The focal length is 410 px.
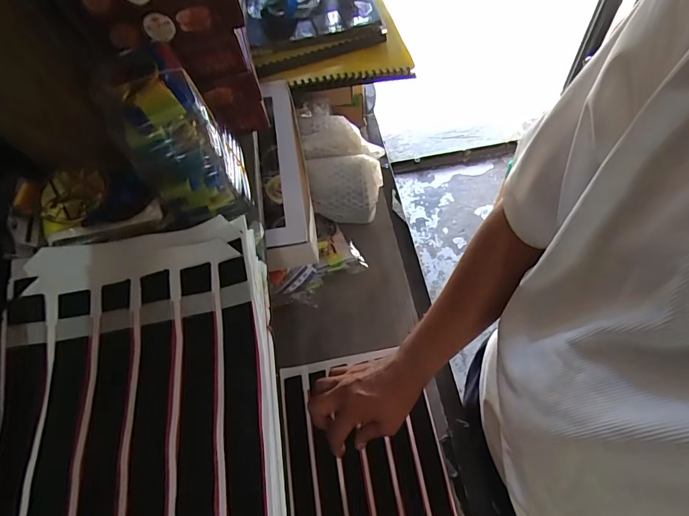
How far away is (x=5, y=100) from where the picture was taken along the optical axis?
37.6cm

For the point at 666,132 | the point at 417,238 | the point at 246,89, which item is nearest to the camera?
the point at 666,132

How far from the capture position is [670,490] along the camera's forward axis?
22.8 centimetres

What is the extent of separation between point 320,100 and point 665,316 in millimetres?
617

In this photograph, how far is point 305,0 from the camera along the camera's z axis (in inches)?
28.28

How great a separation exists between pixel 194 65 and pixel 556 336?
0.407 metres

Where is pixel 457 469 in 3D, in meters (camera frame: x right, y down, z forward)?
(0.153, 0.286, 0.544)

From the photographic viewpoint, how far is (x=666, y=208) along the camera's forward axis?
8.82 inches

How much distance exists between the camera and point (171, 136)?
1.113 feet

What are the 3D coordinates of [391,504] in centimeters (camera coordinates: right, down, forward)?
(6.1, 31.7, 52.2)

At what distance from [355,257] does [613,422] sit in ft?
1.549

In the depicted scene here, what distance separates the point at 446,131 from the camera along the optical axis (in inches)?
71.66

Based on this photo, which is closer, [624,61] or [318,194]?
[624,61]

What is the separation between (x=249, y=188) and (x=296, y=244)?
129mm

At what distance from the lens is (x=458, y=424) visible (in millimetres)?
580

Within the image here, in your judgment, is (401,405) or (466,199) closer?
(401,405)

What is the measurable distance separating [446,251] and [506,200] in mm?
1201

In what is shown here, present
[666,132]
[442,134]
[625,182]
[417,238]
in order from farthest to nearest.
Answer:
1. [442,134]
2. [417,238]
3. [625,182]
4. [666,132]

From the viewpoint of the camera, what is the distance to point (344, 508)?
1.697 feet

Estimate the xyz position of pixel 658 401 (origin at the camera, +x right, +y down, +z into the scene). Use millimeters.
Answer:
(184, 84, 228)

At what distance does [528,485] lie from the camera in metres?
0.364

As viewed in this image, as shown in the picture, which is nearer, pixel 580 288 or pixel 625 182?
pixel 625 182

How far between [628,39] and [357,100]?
59.1 centimetres
